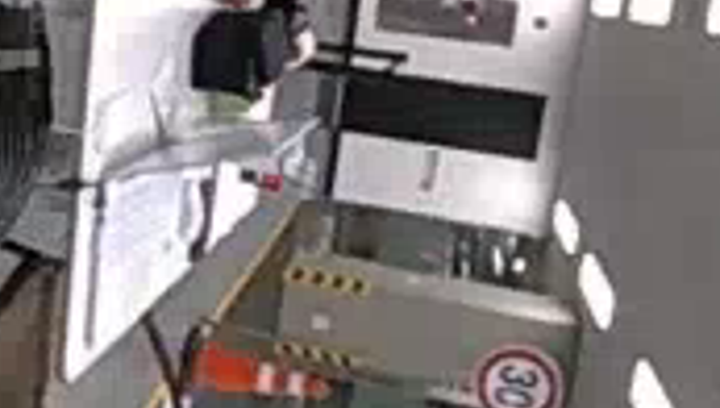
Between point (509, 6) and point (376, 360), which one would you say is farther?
point (509, 6)

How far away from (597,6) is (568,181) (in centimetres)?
176.1

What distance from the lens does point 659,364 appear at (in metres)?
5.71

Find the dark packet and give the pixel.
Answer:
(14, 114)

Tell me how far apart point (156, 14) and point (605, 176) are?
272.64 inches

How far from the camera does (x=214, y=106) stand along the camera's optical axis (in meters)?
1.63

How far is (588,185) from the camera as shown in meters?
8.37

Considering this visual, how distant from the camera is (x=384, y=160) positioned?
9616 millimetres

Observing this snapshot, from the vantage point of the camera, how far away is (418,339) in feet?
25.57

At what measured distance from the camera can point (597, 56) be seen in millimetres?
8698

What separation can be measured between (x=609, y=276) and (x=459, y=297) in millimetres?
1243

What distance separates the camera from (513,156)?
960.5 cm

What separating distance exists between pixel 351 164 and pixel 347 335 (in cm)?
239.2

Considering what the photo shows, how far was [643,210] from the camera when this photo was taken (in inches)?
256.89

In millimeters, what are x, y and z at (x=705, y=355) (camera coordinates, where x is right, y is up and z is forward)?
(1731, -755, 4968)

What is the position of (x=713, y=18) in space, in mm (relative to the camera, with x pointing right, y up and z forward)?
(2041, 1100, 5492)

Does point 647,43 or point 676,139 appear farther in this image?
point 647,43

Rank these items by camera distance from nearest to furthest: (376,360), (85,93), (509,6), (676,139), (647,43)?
(85,93), (676,139), (647,43), (376,360), (509,6)
